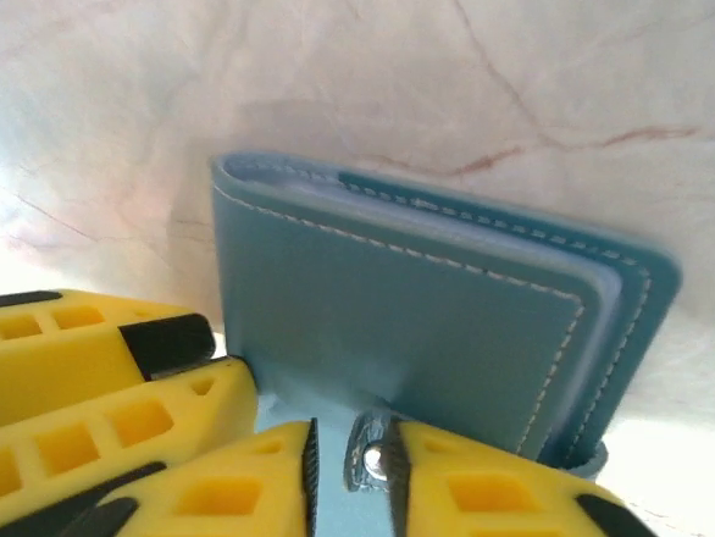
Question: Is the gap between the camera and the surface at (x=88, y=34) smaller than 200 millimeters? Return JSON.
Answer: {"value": true}

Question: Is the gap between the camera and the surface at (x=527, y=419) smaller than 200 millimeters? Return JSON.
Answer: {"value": true}

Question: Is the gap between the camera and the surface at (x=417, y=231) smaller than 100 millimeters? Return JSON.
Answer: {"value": true}

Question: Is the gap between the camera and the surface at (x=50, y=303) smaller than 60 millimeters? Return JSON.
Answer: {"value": false}

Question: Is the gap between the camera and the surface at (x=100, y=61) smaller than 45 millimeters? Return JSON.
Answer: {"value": false}

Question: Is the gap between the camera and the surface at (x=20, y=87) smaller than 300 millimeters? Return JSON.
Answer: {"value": true}

